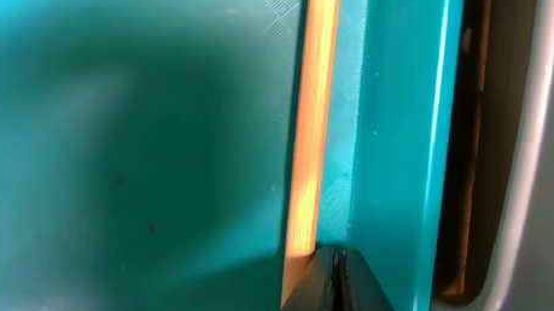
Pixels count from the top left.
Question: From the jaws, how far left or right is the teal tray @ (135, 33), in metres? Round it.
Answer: left: 0.04

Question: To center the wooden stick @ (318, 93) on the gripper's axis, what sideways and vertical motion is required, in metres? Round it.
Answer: left: 0.00 / up: 0.04

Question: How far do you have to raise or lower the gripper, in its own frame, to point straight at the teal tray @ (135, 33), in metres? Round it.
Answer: up: 0.06

